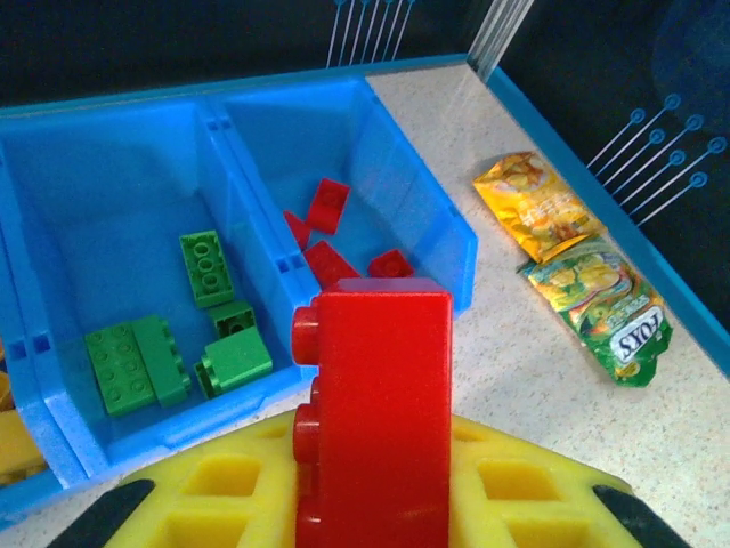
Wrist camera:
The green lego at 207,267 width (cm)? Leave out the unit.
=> 3.2
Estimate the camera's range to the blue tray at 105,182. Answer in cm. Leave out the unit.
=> 36.2
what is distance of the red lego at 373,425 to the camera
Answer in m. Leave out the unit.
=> 0.066
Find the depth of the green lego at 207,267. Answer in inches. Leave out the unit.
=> 15.4
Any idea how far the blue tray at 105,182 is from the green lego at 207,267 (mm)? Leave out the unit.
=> 106
